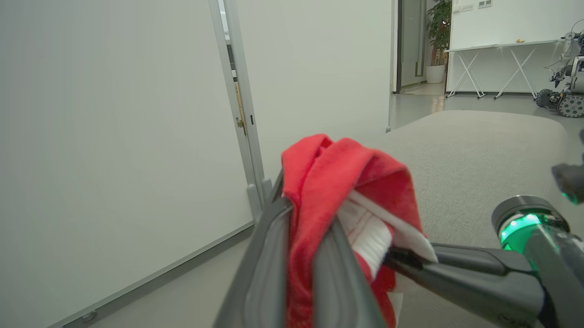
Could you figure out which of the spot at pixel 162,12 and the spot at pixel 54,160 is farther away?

the spot at pixel 162,12

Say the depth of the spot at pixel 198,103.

69.4 cm

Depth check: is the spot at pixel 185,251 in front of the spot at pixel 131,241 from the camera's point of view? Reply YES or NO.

NO

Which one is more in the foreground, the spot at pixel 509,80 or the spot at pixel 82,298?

the spot at pixel 82,298

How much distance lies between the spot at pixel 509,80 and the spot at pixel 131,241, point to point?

415.2 cm

